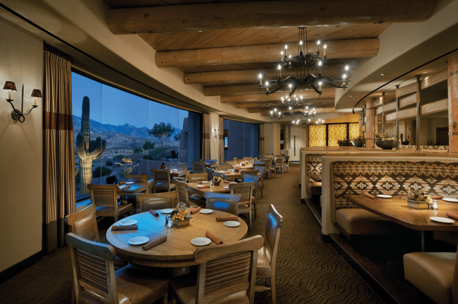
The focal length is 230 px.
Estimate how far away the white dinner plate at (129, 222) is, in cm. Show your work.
Edge pixels: (120, 223), (137, 221)
Real size ≈ 17.2 cm
Apparent size = sqrt((137 - 120)^2 + (223 - 221)^2) = 17 px
Distance = focal length * real size / apparent size = 230 * 17.2 / 17 = 232.7 cm
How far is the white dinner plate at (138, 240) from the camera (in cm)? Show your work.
Edge pixels: (128, 241), (149, 239)
Real size ≈ 17.1 cm
Apparent size = sqrt((149 - 128)^2 + (241 - 239)^2) = 21 px
Distance = focal length * real size / apparent size = 230 * 17.1 / 21 = 187.3 cm
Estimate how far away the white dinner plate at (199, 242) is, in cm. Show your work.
Edge pixels: (190, 241), (211, 241)
Real size ≈ 16.6 cm
Apparent size = 211 - 190 = 21 px
Distance = focal length * real size / apparent size = 230 * 16.6 / 21 = 181.8 cm
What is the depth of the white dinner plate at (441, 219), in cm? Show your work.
Edge pixels: (429, 217), (454, 222)
Real size ≈ 22.8 cm
Apparent size = sqrt((454 - 429)^2 + (222 - 217)^2) = 25 px
Distance = focal length * real size / apparent size = 230 * 22.8 / 25 = 209.8 cm
